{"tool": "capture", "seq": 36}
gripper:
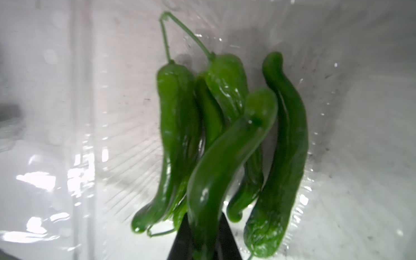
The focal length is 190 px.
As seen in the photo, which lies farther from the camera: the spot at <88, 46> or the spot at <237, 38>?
The farther one is the spot at <88, 46>.
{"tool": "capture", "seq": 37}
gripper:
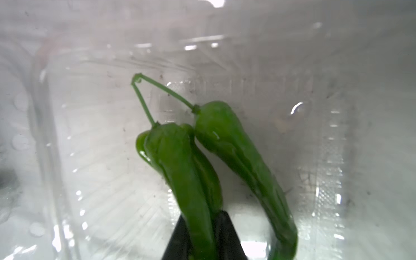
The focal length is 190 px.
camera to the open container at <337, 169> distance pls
It's about 9.7 cm away.
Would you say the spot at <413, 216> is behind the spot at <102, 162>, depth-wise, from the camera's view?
no
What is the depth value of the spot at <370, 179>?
The camera is 9.5 cm from the spot at <370, 179>.
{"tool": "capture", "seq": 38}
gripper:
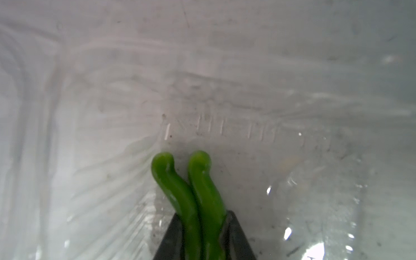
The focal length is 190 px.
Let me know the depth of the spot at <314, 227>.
9.7 cm.
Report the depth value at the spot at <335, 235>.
The depth is 9.7 cm.
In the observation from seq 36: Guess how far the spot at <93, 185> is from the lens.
Its depth is about 17.4 cm.
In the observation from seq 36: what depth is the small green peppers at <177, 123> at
The camera is 9.1 cm from the small green peppers at <177, 123>.
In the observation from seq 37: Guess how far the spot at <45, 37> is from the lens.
About 11.9 cm.
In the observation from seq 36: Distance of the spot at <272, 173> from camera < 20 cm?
yes
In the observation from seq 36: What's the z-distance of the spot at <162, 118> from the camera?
Somewhere near 9.2 cm.
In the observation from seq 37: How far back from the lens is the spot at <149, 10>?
9.9 cm or so.
